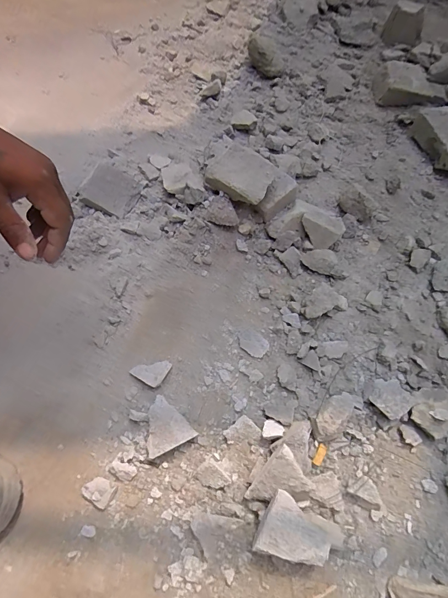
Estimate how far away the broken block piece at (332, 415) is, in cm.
45.5
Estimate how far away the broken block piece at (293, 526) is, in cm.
36.7
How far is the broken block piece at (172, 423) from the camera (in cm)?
44.3
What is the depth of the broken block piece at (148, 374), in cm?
47.9
